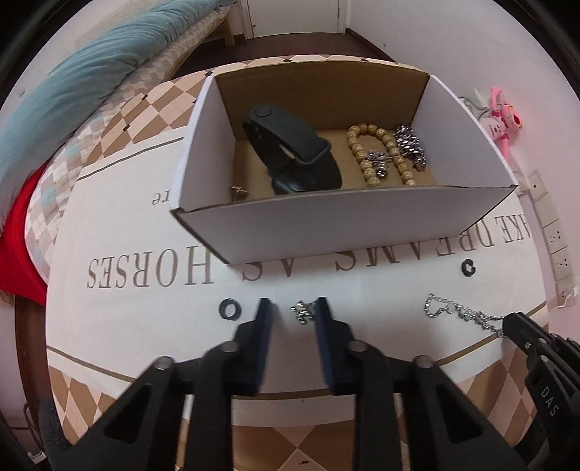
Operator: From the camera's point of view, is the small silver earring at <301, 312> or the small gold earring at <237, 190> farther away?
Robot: Farther: the small gold earring
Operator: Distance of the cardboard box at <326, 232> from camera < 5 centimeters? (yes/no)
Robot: no
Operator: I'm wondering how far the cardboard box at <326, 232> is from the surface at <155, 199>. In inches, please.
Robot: Roughly 6.0 inches in a straight line.
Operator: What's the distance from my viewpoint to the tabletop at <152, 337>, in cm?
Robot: That's 12.6 centimeters.
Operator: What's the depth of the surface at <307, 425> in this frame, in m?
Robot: Maybe 0.103 meters.
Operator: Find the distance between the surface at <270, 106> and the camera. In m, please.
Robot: Its depth is about 0.116 meters.
